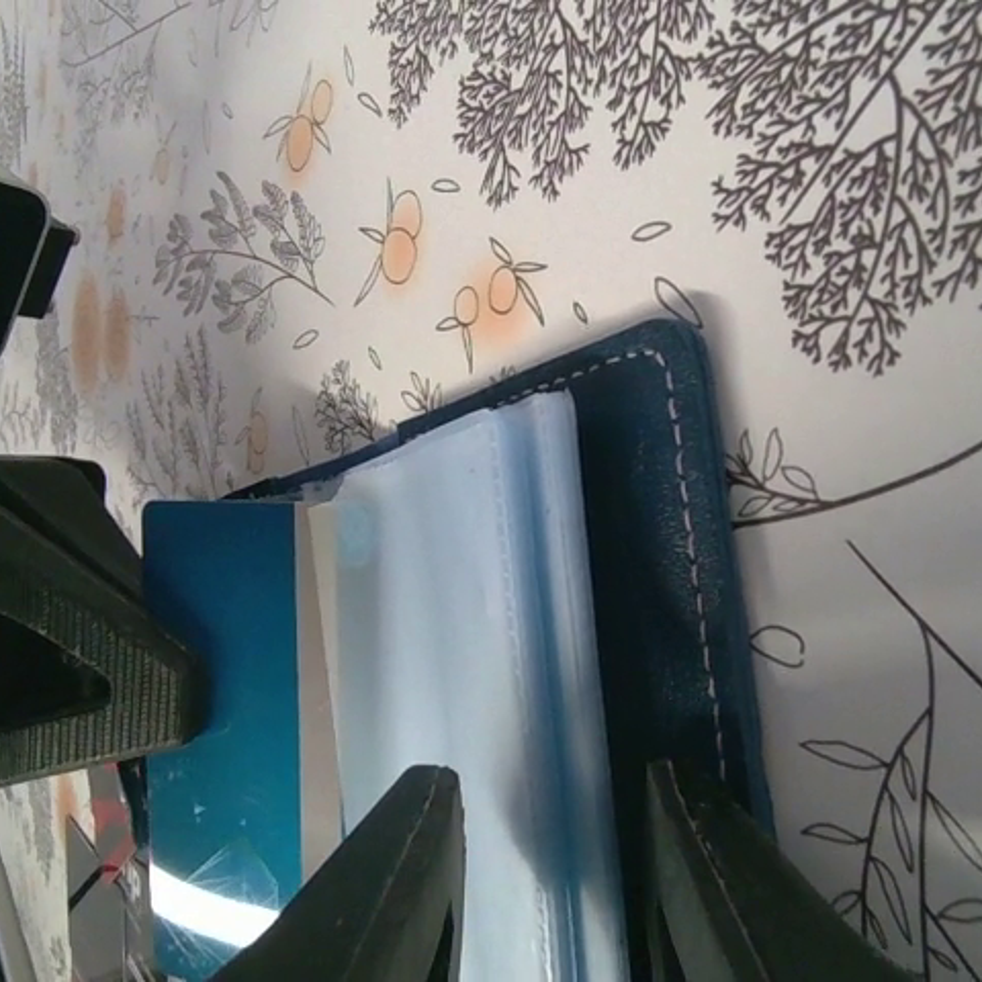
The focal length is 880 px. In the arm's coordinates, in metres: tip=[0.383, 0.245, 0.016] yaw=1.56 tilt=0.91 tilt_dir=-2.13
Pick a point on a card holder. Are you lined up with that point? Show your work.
Card holder: pixel (670, 602)
Going straight down, the gripper lands at: (591, 803)
Offset right in the picture ~ 0.007 m
Offset up in the picture ~ 0.022 m
Picture right, in the arm's axes = (cos(yaw), sin(yaw)) = (cos(1.56), sin(1.56)) = (0.011, 1.000)
Picture up, in the arm's axes = (-sin(yaw), cos(yaw)) = (-1.000, 0.011)
Move = offset right * picture right + offset up * picture up = 0.007 * (0.011, 1.000) + 0.022 * (-1.000, 0.011) = (-0.022, 0.007) m
Goal = tip + move = (0.383, 0.245) + (-0.022, 0.007) = (0.361, 0.252) m
Length of the move = sqrt((-0.022)**2 + 0.007**2) = 0.023 m
Lined up (within 0.02 m)? 0.023 >= 0.02, so no
